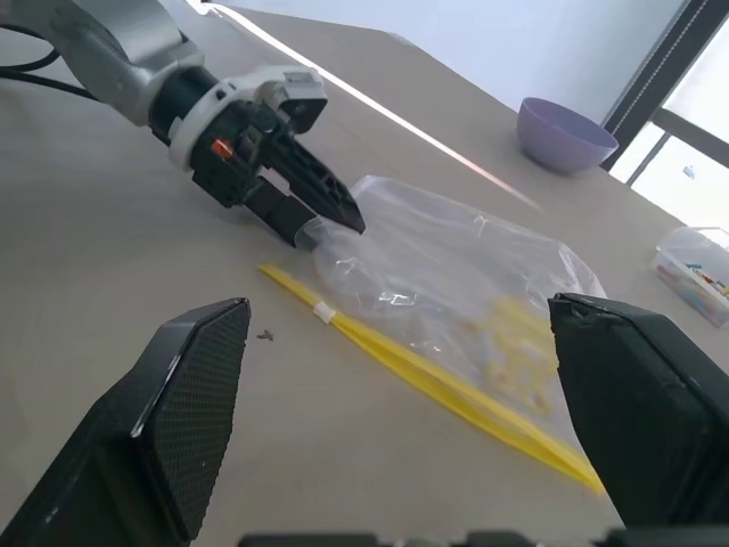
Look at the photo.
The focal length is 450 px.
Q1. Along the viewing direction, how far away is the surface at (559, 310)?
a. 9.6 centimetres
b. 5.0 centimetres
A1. a

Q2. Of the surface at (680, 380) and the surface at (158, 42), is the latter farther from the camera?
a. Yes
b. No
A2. a

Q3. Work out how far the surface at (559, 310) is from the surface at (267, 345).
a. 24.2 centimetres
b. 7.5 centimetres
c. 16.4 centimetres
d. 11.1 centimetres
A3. c

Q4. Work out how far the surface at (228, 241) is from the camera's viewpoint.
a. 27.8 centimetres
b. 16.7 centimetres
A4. a

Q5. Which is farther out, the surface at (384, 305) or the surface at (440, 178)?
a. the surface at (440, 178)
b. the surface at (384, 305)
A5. a

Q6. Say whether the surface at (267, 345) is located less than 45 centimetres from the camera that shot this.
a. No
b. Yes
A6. b

